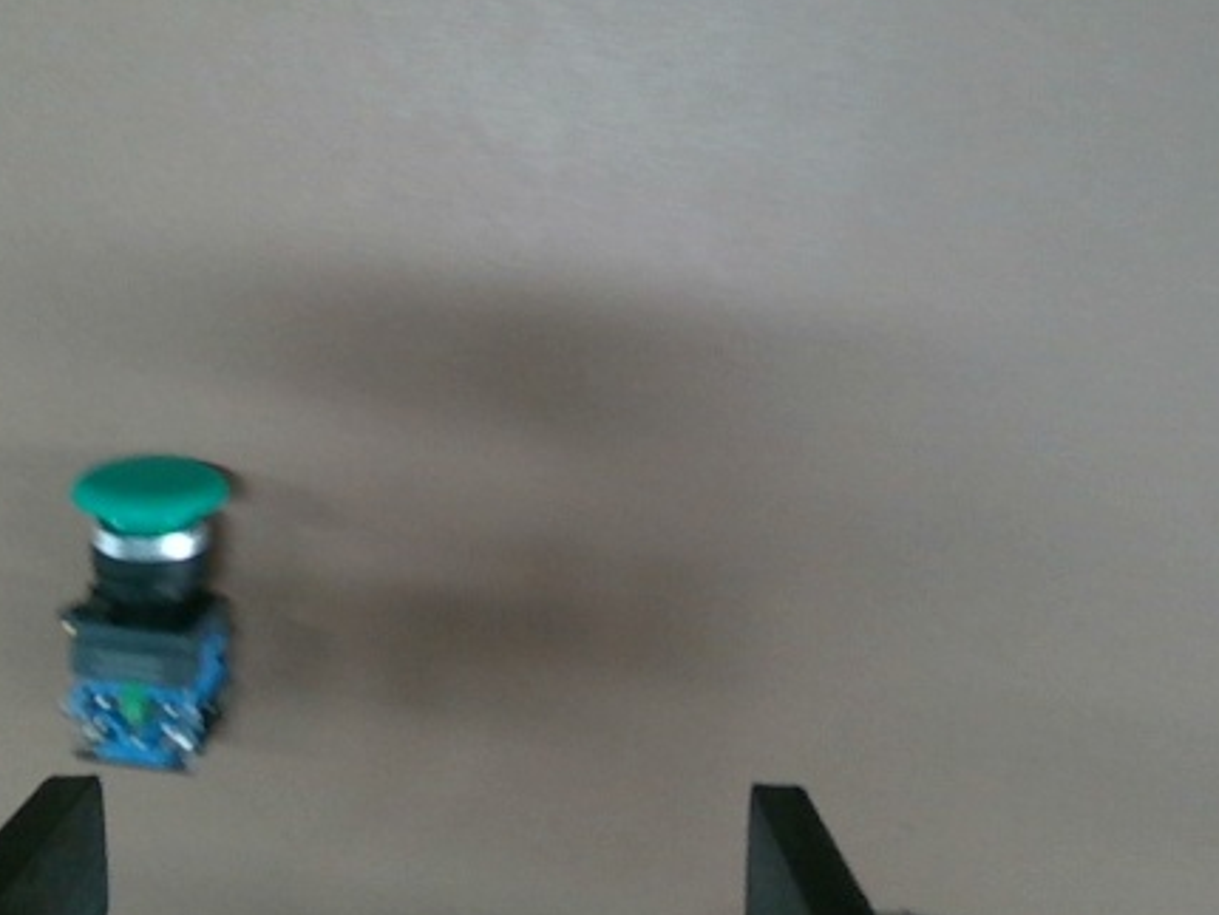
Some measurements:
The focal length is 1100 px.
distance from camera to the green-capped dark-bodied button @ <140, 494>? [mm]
278mm

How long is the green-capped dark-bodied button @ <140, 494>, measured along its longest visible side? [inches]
1.5in

